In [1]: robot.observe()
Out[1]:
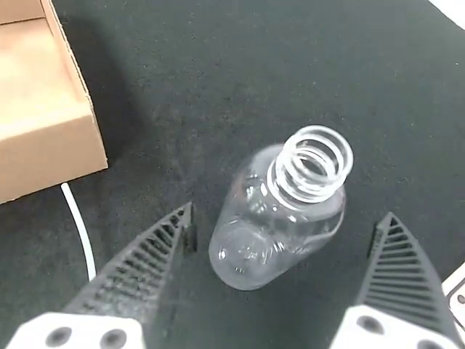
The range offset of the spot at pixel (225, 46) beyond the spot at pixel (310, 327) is 8.8 centimeters.
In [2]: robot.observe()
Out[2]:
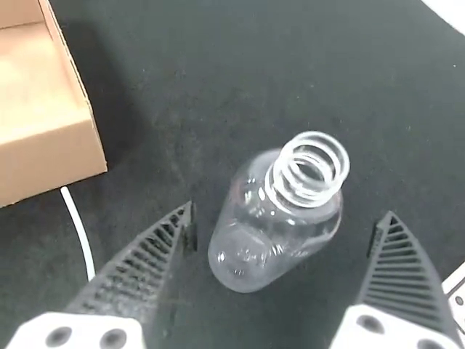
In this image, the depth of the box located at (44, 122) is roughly 14.3 centimeters.
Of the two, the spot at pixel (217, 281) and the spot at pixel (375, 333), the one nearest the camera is the spot at pixel (375, 333).
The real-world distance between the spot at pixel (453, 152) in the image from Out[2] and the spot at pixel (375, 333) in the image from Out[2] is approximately 21.9 centimeters.
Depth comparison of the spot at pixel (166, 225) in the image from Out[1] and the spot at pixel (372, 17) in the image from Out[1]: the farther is the spot at pixel (372, 17) in the image from Out[1].
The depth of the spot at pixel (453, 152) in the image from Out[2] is 24.1 centimeters.
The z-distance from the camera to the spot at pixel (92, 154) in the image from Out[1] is 17.2 centimeters.
